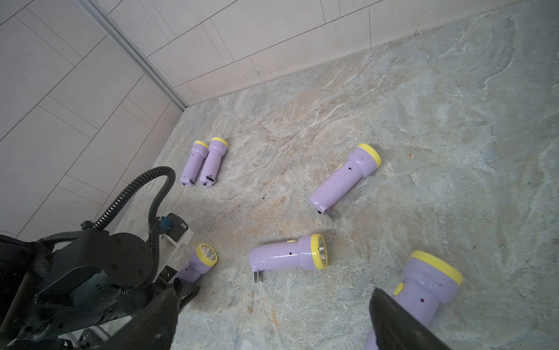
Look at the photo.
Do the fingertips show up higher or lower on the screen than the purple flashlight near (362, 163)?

lower

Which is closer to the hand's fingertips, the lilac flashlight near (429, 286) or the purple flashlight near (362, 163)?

lilac flashlight

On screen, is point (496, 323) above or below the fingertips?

below

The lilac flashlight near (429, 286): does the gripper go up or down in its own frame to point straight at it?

down

